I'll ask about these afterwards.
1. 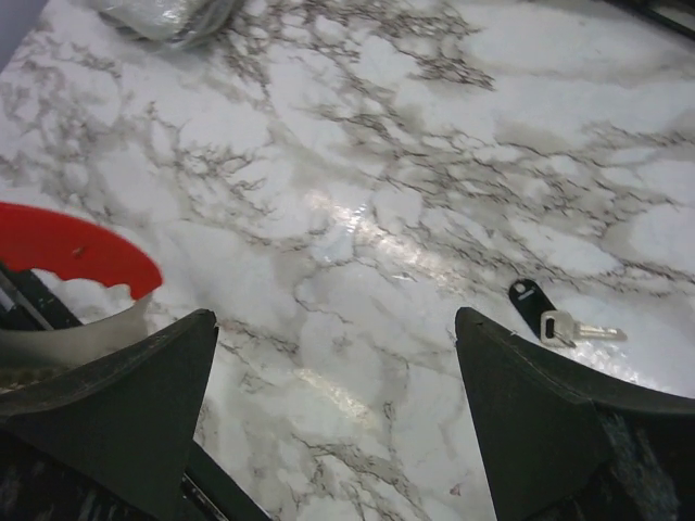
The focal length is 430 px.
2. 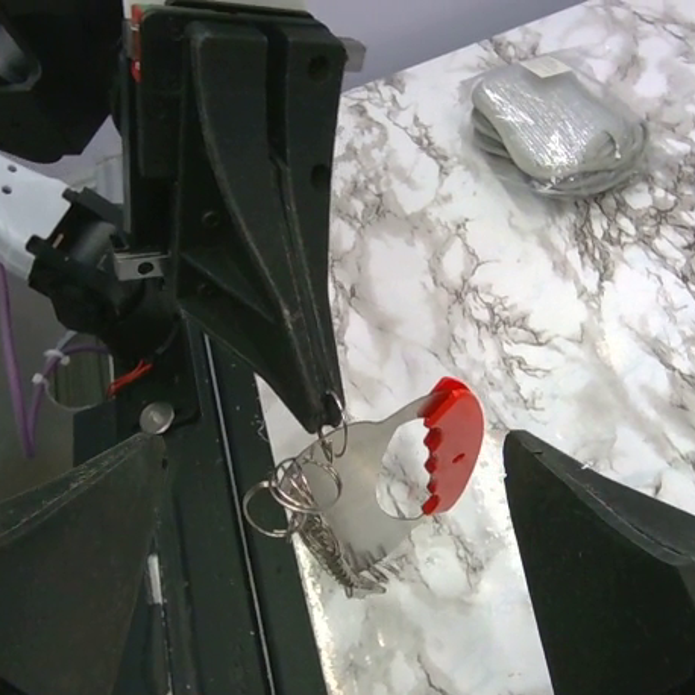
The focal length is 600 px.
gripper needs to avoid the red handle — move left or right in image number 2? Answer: Left
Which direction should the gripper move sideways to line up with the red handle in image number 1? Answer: Left
